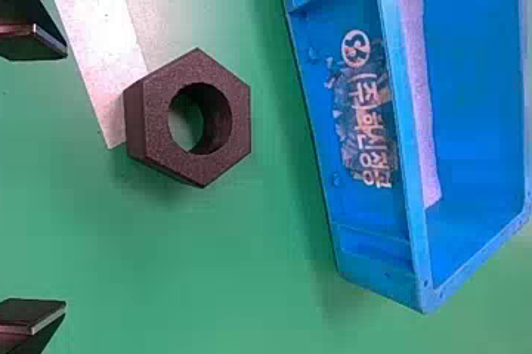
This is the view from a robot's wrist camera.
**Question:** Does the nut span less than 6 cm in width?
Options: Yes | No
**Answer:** No

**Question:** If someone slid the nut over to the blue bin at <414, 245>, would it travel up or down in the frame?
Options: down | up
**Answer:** down

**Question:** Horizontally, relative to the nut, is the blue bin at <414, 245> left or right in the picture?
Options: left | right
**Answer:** right

